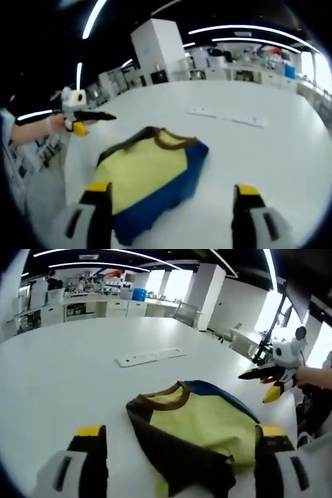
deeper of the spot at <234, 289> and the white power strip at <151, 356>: the spot at <234, 289>
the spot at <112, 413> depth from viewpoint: 23.4cm
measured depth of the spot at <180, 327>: 92.1cm
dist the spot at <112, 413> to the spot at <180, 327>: 83.5cm
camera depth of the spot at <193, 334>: 84.3cm
